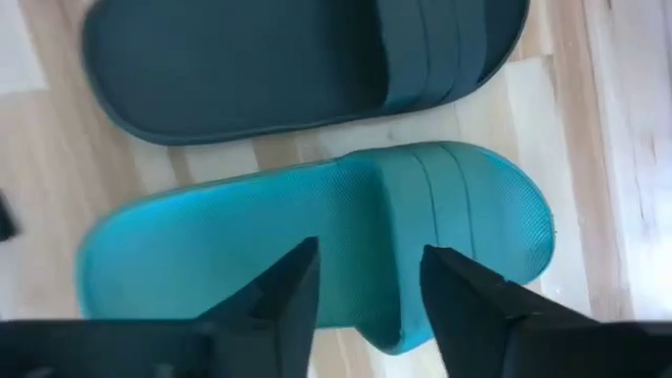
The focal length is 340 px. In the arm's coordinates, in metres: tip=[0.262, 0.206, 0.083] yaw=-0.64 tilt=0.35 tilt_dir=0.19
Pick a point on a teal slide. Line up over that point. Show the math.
Teal slide: at (284, 226)
Going straight down, the gripper lands at: (325, 212)
Error right in the image ≈ -0.022 m
Error up in the image ≈ -0.008 m
Image right, in the arm's axes = (cos(yaw), sin(yaw)) = (cos(-0.64), sin(-0.64)) = (0.802, -0.597)
Image up, in the arm's axes = (-sin(yaw), cos(yaw)) = (0.597, 0.802)
Move = error right × image right + error up × image up = -0.022 × (0.802, -0.597) + (-0.008) × (0.597, 0.802) = (-0.022, 0.007) m
Goal = tip + move = (0.262, 0.206) + (-0.022, 0.007) = (0.240, 0.213) m
Length of the move = √((-0.022)² + 0.007²) = 0.023 m
Lined up before the move (within 0.02 m)? 0.023 ≥ 0.02, so no
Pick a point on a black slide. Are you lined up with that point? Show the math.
Black slide: at (274, 63)
Going straight down, the gripper lands at: (325, 212)
Error right in the image ≈ -0.025 m
Error up in the image ≈ 0.075 m
Image right, in the arm's axes = (cos(yaw), sin(yaw)) = (cos(-0.64), sin(-0.64)) = (0.802, -0.597)
Image up, in the arm's axes = (-sin(yaw), cos(yaw)) = (0.597, 0.802)
Move = error right × image right + error up × image up = -0.025 × (0.802, -0.597) + 0.075 × (0.597, 0.802) = (0.025, 0.075) m
Goal = tip + move = (0.262, 0.206) + (0.025, 0.075) = (0.287, 0.281) m
Length of the move = √(0.025² + 0.075²) = 0.079 m
Lined up (within 0.02 m)? 0.079 ≥ 0.02, so no
